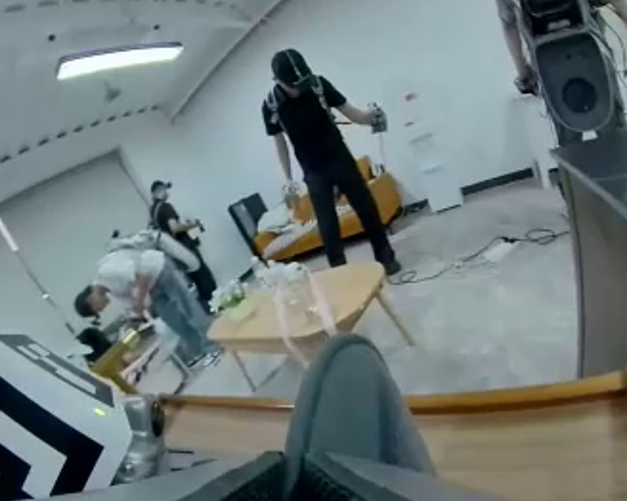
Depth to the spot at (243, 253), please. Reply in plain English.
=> Around 4.37 m.
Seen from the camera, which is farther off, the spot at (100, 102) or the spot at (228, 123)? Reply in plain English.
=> My answer is the spot at (228, 123).
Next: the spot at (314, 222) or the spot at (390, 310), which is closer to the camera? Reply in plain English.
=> The spot at (390, 310), it seems.
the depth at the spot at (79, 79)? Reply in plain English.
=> It's about 2.13 m away.
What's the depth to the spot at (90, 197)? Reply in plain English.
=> 3.02 m from the camera.
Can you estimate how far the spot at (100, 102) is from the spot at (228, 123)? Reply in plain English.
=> Just about 1.54 m.
